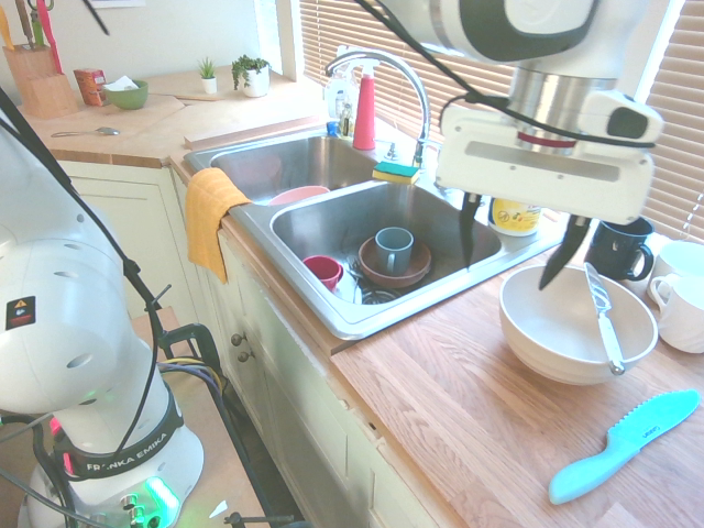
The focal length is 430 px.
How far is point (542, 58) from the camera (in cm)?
35.5
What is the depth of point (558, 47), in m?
0.325
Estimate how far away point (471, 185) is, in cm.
45.0
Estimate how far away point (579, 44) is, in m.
0.337
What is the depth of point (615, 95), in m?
0.360
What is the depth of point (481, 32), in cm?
30.7
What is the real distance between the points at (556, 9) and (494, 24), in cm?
4.4
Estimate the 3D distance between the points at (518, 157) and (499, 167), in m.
0.019
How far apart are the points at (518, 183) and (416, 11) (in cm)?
18.5
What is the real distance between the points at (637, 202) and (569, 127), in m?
0.100
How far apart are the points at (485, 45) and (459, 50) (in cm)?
3.1
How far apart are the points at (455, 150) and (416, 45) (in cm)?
11.0
